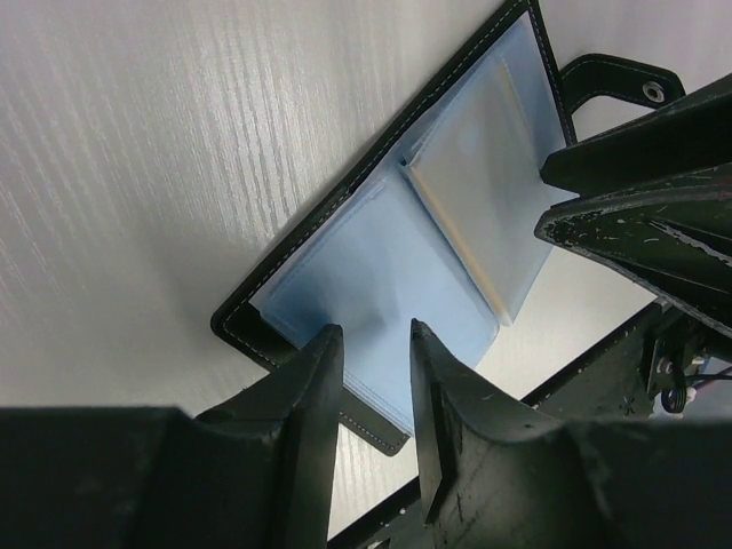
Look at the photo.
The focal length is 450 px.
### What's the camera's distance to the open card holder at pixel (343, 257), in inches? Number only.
5.6

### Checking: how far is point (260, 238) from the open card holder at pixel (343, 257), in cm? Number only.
2.7

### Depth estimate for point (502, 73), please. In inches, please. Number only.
6.2

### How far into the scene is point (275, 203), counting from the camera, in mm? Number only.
130

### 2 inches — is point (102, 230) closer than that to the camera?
No.

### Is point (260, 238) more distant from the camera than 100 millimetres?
Yes.

